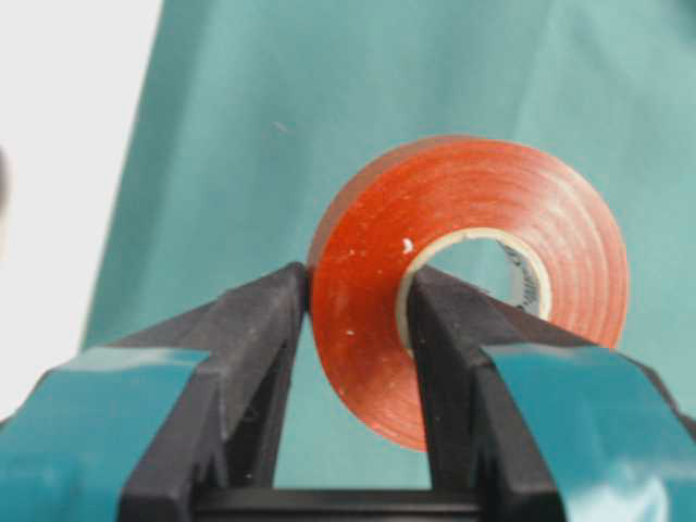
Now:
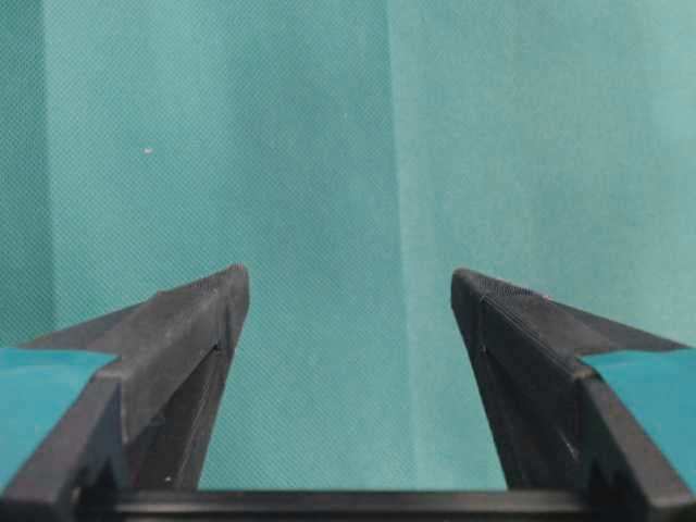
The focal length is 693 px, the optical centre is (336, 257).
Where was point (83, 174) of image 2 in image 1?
[217, 142]
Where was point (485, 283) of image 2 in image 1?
on the gripper
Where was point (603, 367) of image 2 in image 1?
on the gripper
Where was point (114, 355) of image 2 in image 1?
on the gripper
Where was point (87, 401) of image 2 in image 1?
on the gripper
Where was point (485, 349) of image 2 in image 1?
on the gripper
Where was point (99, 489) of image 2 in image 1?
on the gripper
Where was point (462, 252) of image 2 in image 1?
hidden
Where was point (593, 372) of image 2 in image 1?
on the gripper
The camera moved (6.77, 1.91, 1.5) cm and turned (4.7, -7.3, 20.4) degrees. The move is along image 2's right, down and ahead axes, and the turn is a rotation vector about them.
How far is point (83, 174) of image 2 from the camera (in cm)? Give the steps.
In image 1: (217, 142)
Lens distortion: small
With the camera's turn undone = (217, 142) rotated by (-4.7, 7.3, -20.4) degrees = (283, 232)
Parallax in x = 283 − 83 = 200 px
Pixels from centre = 283 − 336 = -53 px
Depth = (focal length × move right − pixels from centre × move ahead) ÷ parallax = (693 × 6.77 − (-53) × 1.5) ÷ 200 = (4691.61 − (-79.5)) ÷ 200 = 4771.11 ÷ 200 = 23.9 cm
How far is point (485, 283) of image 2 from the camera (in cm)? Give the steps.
In image 1: it moves with the camera, so can't triangulate
Estimated depth ≈ 14.8 cm
